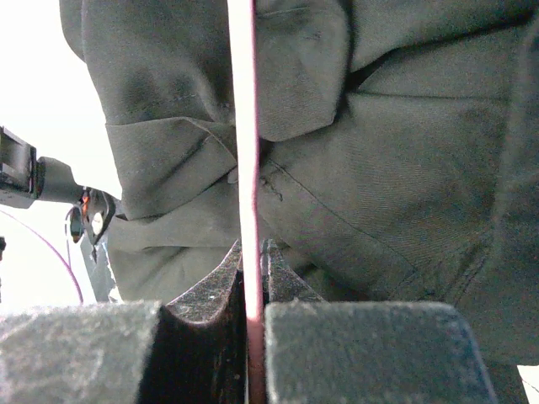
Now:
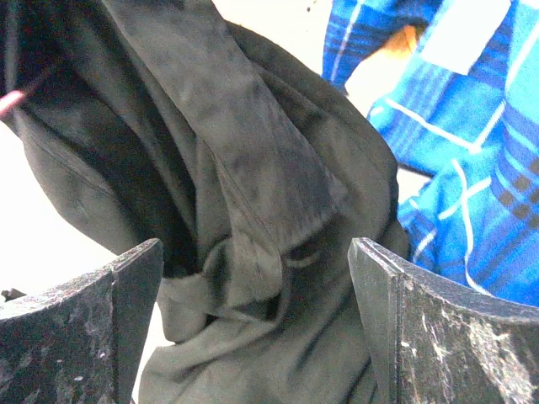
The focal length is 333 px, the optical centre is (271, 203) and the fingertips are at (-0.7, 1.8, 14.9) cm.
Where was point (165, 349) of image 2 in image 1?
[124, 224]
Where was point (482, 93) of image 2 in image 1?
out of view
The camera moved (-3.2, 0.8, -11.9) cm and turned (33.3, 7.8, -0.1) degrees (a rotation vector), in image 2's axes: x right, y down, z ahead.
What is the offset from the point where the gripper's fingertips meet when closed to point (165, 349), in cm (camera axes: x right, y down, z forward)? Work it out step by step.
Match in image 1: (124, 224)
Lens distortion: small
With the camera's turn undone = (124, 224) rotated by (-33.3, -7.8, 0.1) degrees = (16, 466)
Disparity in x = 16 - 165 = -149 px
Pixels from centre = 16 - 271 = -255 px
Depth = (focal length × move right - pixels from centre × move ahead) / disparity = (333 × (-3.2) - (-255) × (-11.9)) / (-149) = (-1065.6 - 3034.5) / (-149) = -4100.1 / (-149) = 27.5 cm
Right of the camera ≈ -8.8 cm
Down from the camera ≈ 12.2 cm
Offset = (right, down, depth) - fingertips = (-8.8, 12.2, 27.5) - (-0.7, 1.8, 14.9) = (-8.1, 10.4, 12.6) cm
Is that point where the fingertips would close? no
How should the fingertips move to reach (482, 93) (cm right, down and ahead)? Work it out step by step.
Match in image 1: out of view, so can't triangulate
Depth by eye ≈ 25.3 cm
Right of the camera ≈ 16.3 cm
Down from the camera ≈ -8.5 cm
Offset = (right, down, depth) - fingertips = (16.3, -8.5, 25.3) - (-0.7, 1.8, 14.9) = (17.0, -10.3, 10.4) cm
Is that point where the fingertips would close? no
